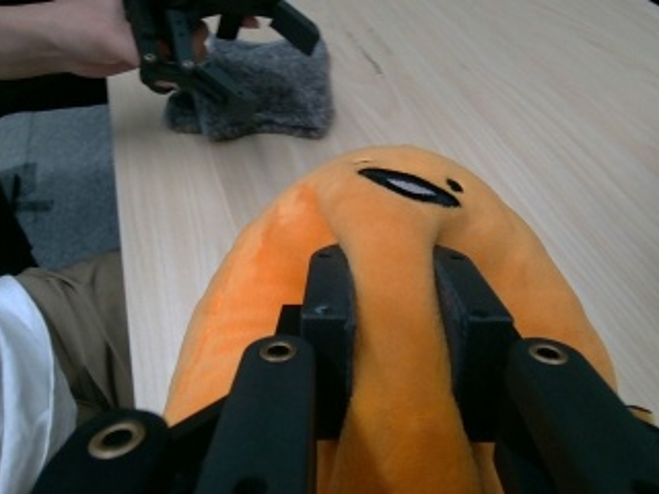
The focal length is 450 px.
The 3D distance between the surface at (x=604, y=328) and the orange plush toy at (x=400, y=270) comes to 9.3 inches.
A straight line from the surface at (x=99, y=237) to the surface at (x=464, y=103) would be 43.8 inches long.
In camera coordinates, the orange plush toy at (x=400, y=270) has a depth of 3.6 inches.
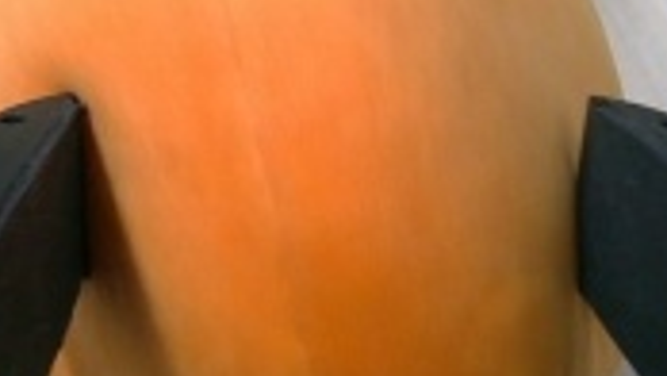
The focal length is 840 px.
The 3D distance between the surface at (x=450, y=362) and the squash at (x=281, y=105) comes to 1.2 inches.
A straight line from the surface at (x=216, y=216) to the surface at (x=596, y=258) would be 1.7 inches long.
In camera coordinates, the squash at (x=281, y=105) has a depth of 3.2 inches.
